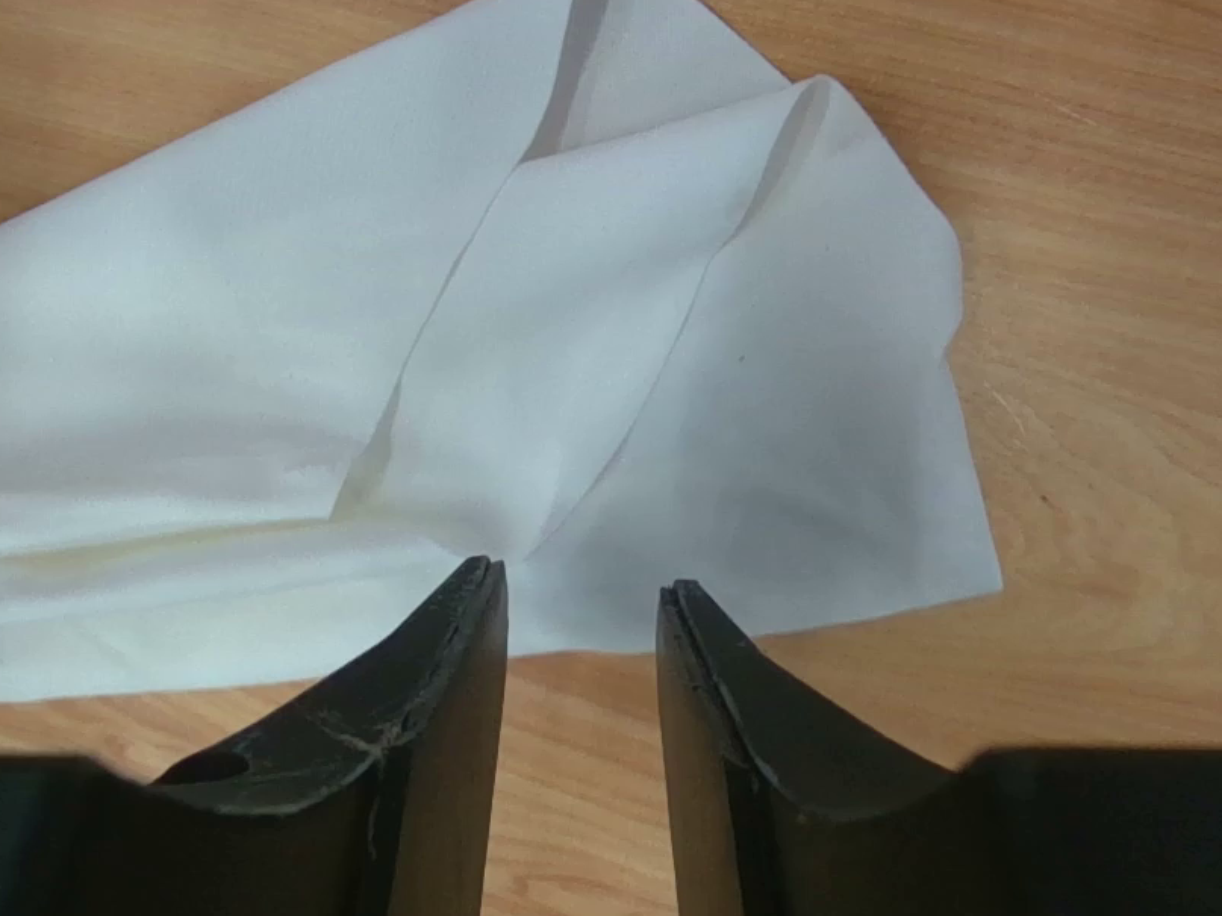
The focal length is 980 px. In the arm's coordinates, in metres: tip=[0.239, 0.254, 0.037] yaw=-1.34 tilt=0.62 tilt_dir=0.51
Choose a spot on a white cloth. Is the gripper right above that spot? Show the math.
White cloth: at (511, 305)
Going straight down, the gripper lands at: (605, 549)
Error right in the image ≈ -0.015 m
Error up in the image ≈ 0.042 m
Image right, in the arm's axes = (cos(yaw), sin(yaw)) = (cos(-1.34), sin(-1.34)) = (0.229, -0.973)
Image up, in the arm's axes = (-sin(yaw), cos(yaw)) = (0.973, 0.229)
Move = error right · image right + error up · image up = -0.015 · (0.229, -0.973) + 0.042 · (0.973, 0.229) = (0.037, 0.024) m
Target = tip + move = (0.239, 0.254) + (0.037, 0.024) = (0.276, 0.278) m
Length of the move = √(0.037² + 0.024²) = 0.044 m
Lined up (within 0.02 m)? 0.044 ≥ 0.02, so no
